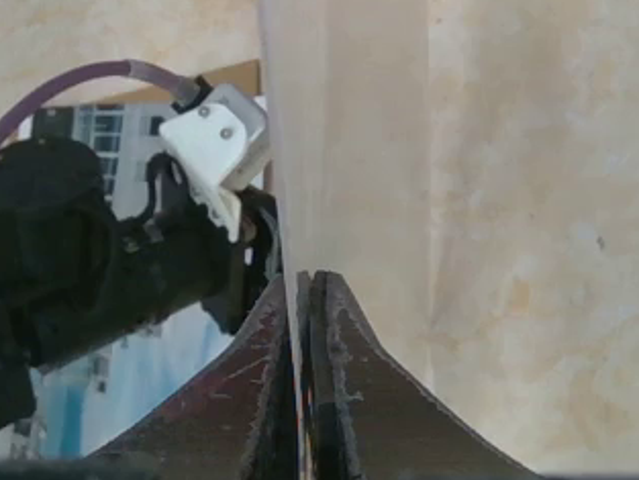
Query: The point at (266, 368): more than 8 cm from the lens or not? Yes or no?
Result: Yes.
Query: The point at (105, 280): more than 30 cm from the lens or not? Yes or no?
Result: Yes.
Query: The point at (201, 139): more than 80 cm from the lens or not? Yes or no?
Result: No.
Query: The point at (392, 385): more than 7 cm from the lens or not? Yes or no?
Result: Yes.
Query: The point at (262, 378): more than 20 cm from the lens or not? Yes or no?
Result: No.
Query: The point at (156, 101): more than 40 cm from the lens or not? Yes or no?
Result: Yes.
